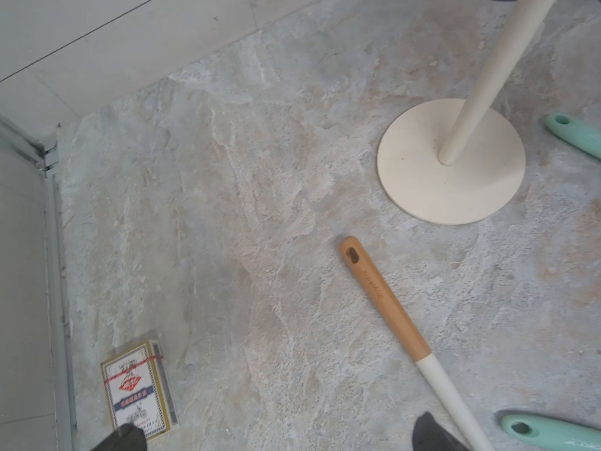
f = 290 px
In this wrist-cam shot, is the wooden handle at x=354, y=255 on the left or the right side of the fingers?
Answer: right
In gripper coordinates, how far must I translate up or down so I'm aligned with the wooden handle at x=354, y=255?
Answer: down by 2.9 centimetres
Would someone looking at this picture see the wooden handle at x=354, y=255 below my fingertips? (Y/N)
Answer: N
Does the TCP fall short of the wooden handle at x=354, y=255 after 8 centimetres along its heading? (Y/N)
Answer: Y
